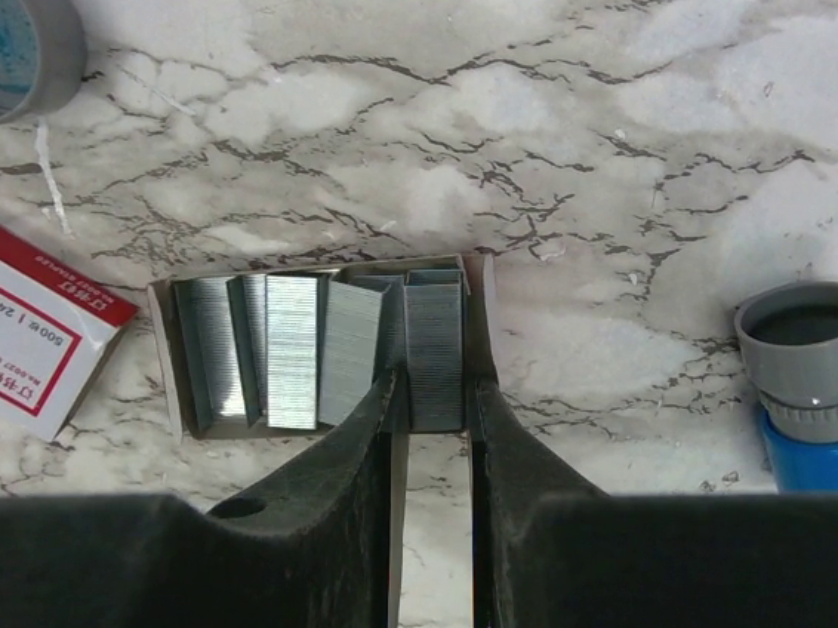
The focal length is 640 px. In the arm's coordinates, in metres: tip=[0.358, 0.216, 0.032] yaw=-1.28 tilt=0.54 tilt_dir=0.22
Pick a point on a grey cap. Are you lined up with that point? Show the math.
Grey cap: at (809, 329)
Spot straight below the gripper: (442, 370)
Error right in the picture ≈ 0.083 m
Error up in the picture ≈ 0.013 m
Picture right, in the arm's axes = (cos(yaw), sin(yaw)) = (cos(-1.28), sin(-1.28)) = (0.287, -0.958)
Picture up, in the arm's axes = (-sin(yaw), cos(yaw)) = (0.958, 0.287)
Move = error right * picture right + error up * picture up = 0.083 * (0.287, -0.958) + 0.013 * (0.958, 0.287) = (0.036, -0.076) m
Goal = tip + move = (0.358, 0.216) + (0.036, -0.076) = (0.394, 0.140) m
Length of the move = sqrt(0.036^2 + (-0.076)^2) = 0.084 m
Lined up (within 0.02 m)? 0.084 >= 0.02, so no
